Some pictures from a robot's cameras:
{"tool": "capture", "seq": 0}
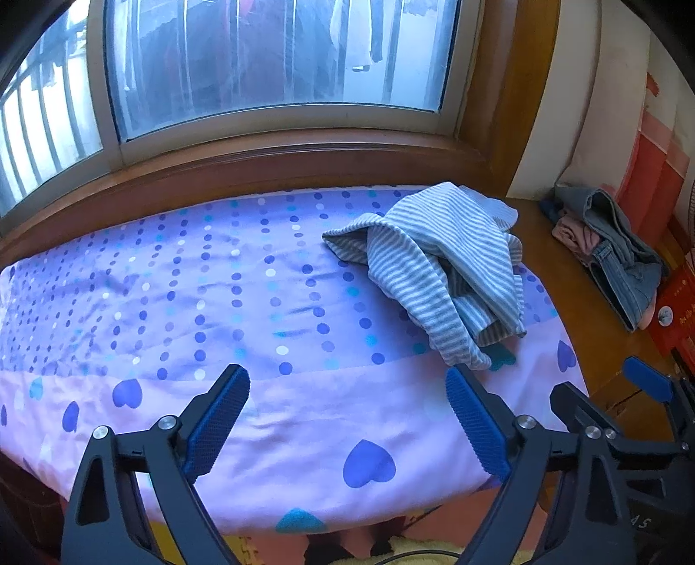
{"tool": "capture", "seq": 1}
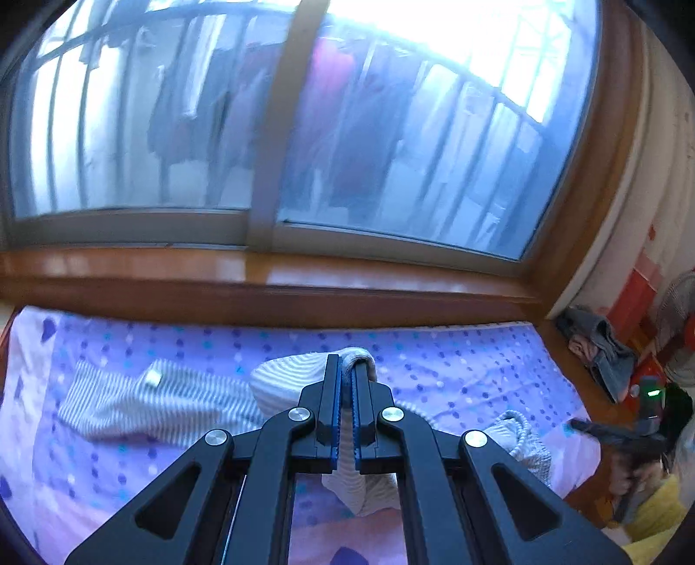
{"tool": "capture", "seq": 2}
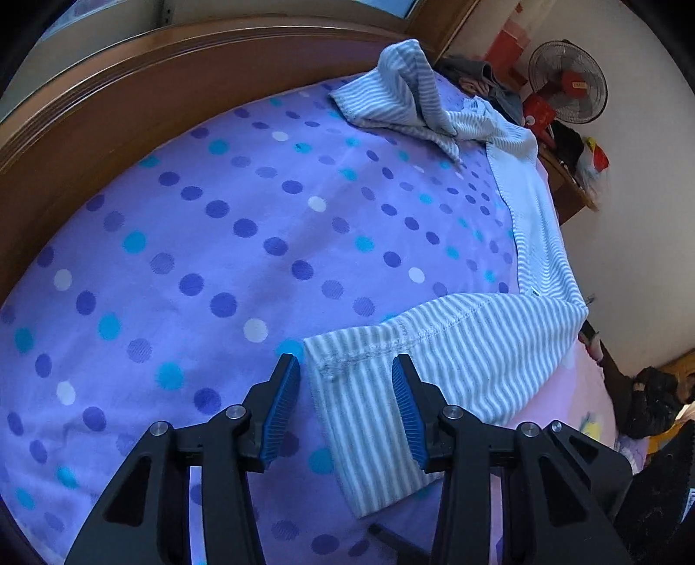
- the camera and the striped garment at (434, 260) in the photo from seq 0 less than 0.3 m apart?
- Yes.
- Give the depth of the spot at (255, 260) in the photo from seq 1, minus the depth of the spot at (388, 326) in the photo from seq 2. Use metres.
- 0.291 m.
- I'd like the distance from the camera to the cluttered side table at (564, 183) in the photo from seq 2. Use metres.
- 0.904 m.
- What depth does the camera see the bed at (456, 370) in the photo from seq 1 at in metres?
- 0.462 m.
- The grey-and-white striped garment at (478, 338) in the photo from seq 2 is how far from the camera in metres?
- 0.142 m.
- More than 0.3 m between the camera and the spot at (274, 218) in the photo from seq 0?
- Yes.
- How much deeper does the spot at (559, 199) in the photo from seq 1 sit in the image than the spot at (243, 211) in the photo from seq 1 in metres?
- 0.112 m.
